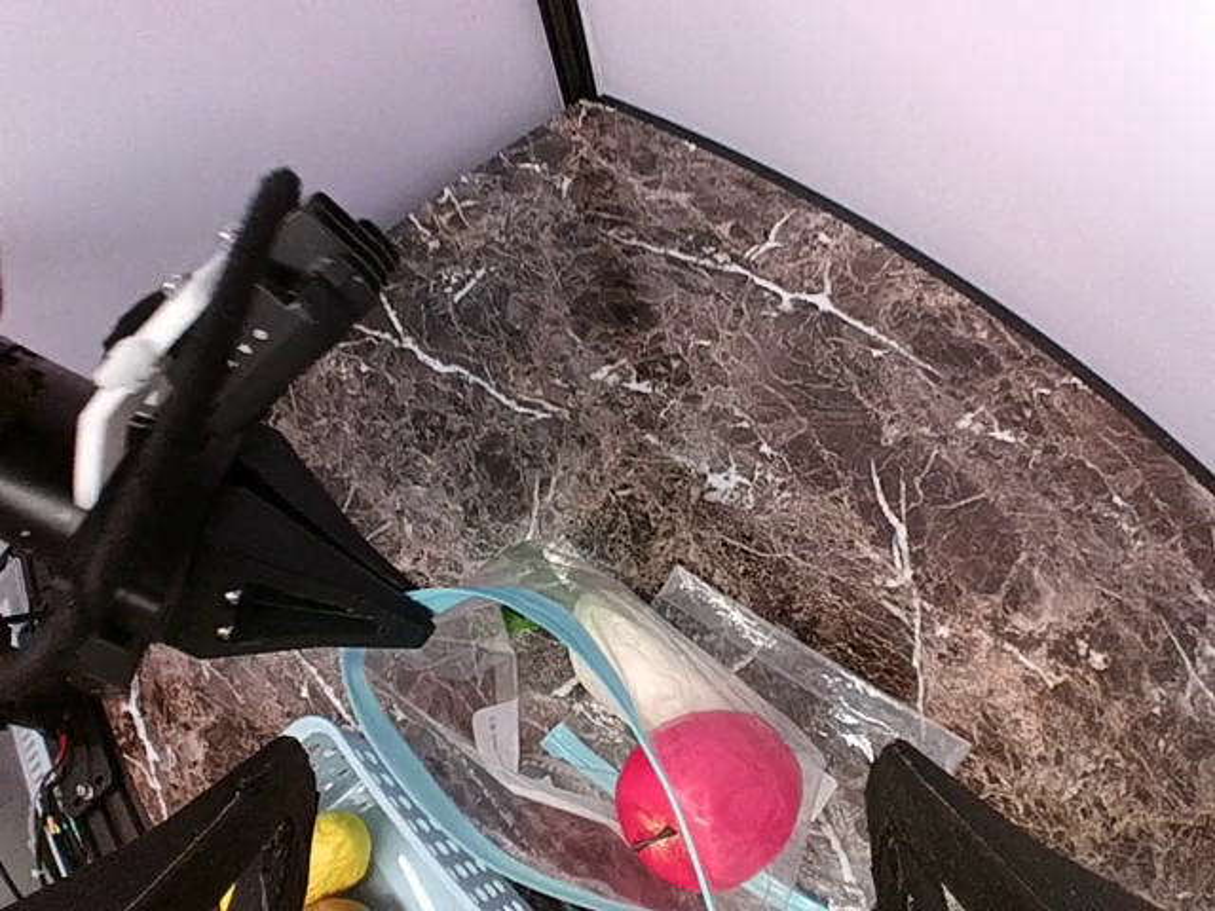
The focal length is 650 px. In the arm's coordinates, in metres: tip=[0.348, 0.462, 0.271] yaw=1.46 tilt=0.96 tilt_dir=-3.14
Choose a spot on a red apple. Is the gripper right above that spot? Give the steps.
Red apple: pixel (731, 769)
Where the gripper would land: (659, 785)
Error right in the image ≈ 0.029 m
Error up in the image ≈ 0.004 m
Image right, in the arm's axes = (cos(yaw), sin(yaw)) = (cos(1.46), sin(1.46)) = (0.111, 0.994)
Image up, in the arm's axes = (-sin(yaw), cos(yaw)) = (-0.994, 0.111)
Move = error right · image right + error up · image up = 0.029 · (0.111, 0.994) + 0.004 · (-0.994, 0.111) = (-0.001, 0.029) m
Goal = tip + move = (0.348, 0.462) + (-0.001, 0.029) = (0.347, 0.491) m
Distance to move = √((-0.001)² + 0.029²) = 0.029 m
Lined up (within 0.02 m)? 0.029 ≥ 0.02, so no
